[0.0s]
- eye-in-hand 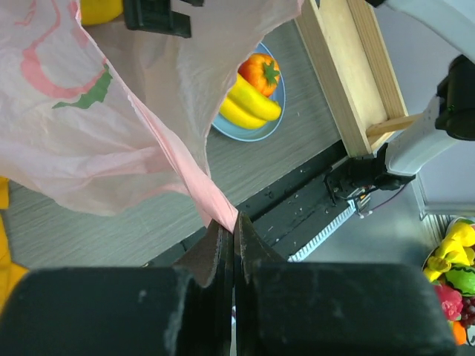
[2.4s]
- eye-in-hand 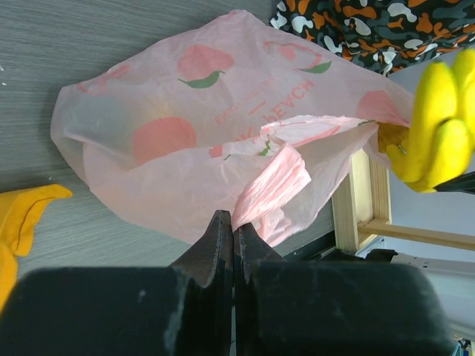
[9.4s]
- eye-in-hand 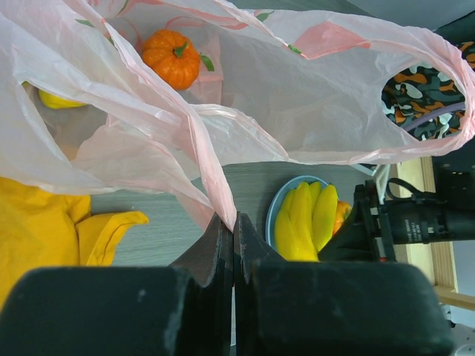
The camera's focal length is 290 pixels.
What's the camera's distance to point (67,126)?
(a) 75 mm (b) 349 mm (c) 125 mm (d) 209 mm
b

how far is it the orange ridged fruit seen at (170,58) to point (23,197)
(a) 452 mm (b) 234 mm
b

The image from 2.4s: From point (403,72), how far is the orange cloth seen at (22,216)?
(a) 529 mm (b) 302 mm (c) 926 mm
c

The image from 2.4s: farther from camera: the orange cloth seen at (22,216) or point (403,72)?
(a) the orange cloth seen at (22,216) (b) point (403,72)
b

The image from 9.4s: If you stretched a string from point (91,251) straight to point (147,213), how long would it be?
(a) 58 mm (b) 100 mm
b

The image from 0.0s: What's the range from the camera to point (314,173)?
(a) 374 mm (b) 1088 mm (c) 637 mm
c

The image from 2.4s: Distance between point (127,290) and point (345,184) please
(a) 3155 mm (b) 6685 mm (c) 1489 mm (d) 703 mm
d

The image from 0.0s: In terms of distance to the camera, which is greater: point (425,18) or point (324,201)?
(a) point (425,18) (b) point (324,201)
b

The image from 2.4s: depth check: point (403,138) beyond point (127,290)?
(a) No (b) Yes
b

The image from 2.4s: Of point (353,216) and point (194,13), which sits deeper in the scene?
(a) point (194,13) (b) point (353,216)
b

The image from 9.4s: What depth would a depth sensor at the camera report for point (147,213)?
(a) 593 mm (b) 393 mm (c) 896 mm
b

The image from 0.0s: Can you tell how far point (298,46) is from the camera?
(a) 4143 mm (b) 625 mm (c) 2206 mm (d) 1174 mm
b

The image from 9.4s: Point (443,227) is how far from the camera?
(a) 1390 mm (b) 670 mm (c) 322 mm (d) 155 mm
c

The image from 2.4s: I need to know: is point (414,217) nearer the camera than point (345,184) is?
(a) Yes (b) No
b

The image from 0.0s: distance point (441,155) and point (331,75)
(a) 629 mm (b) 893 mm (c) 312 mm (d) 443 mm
d

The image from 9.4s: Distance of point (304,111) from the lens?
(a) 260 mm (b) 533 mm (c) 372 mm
c

